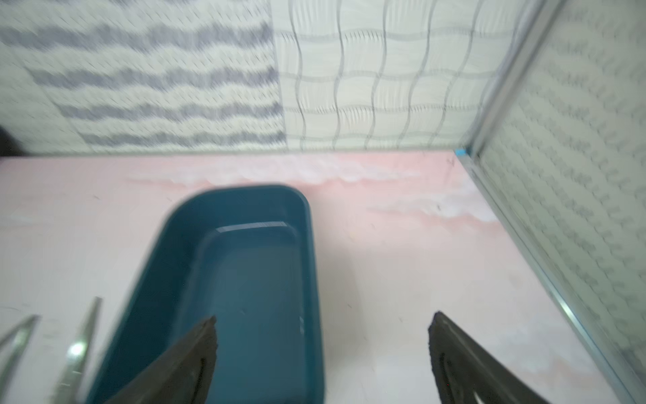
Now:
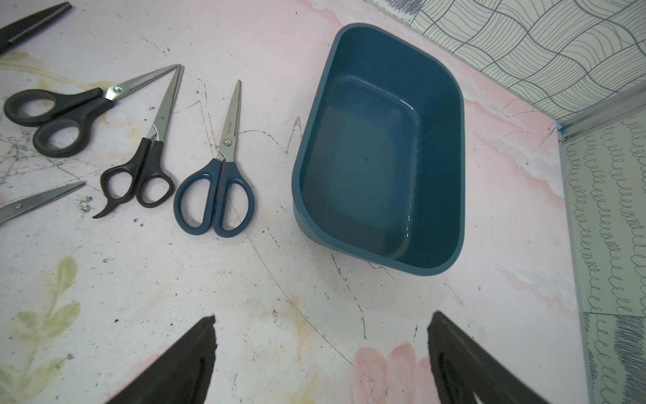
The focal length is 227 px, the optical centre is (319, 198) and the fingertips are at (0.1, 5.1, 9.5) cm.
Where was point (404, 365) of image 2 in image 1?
out of view
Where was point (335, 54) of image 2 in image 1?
[157, 239]
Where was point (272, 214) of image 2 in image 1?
out of view
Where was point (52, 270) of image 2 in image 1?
out of view
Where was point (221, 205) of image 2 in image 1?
out of view
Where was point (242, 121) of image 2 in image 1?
[95, 341]
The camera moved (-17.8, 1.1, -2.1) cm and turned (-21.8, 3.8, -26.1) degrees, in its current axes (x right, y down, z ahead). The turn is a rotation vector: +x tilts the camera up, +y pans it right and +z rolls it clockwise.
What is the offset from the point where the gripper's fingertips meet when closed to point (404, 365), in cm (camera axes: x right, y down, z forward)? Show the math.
Same point in image 1: out of view, so can't triangulate
Estimated depth: about 22.2 cm
Right of the camera: about 8.3 cm
Down from the camera: about 15.3 cm
Offset = (right, down, depth) - fingertips = (8.3, 15.3, 22.2) - (0.1, 5.1, 9.5) = (8.2, 10.2, 12.7) cm
Between the fingers? no
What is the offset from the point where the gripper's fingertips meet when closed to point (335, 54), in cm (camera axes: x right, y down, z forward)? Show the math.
Same point in image 1: (157, 239)
Lens distortion: small
Corrected for the turn = (157, 239) rotated by (21.8, -3.8, 26.1) degrees = (140, 64)
Parallax in x = 140 - 335 = -195 px
Pixels from centre = 140 - 319 = -179 px
Depth = (focal length * move right - pixels from centre * move ahead) / parallax = (227 * (-17.8) - (-179) * (-2.1)) / (-195) = (-4040.6 - 375.9) / (-195) = -4416.5 / (-195) = 22.6 cm
Right of the camera: about 1.5 cm
Down from the camera: about -13.4 cm
Offset = (right, down, depth) - fingertips = (1.5, -13.4, 22.6) - (0.1, 5.1, 9.5) = (1.4, -18.5, 13.1) cm
Between the fingers? no
